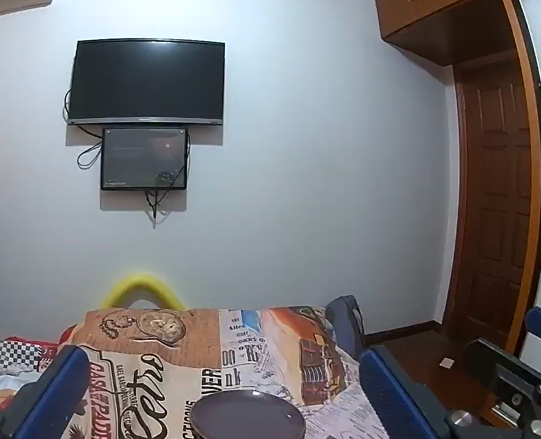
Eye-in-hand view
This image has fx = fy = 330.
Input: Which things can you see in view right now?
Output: I can see a dark plate, a printed cloth, a yellow curved object, two wall-mounted screens, a brown door and parts of a gripper.
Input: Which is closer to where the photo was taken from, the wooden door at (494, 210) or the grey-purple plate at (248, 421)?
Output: the grey-purple plate
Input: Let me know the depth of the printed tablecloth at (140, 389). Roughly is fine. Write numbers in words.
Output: fifty centimetres
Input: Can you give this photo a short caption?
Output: Dark plate on a printed cloth
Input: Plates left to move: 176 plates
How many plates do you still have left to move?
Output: 176 plates
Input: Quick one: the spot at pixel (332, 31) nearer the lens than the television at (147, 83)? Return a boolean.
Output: false
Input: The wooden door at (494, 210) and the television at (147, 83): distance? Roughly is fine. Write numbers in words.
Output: two hundred seventeen centimetres
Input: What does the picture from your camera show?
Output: It shows a room where a dark plate sits on a cloth printed with words and pictures, with two black screens on the pale wall behind and a brown door to the right.
